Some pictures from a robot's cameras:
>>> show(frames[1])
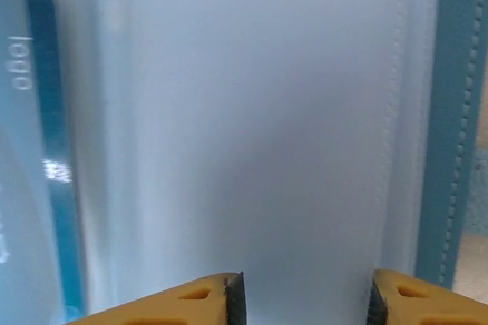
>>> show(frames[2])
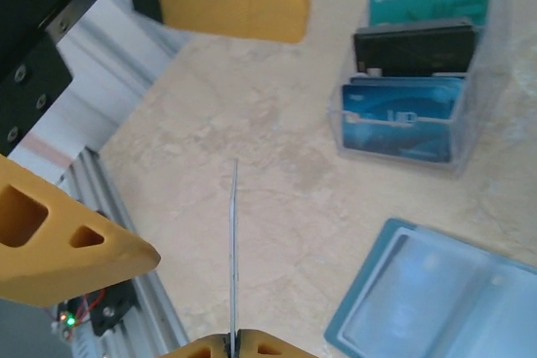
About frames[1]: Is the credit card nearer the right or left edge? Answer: left
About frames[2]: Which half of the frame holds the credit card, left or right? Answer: right
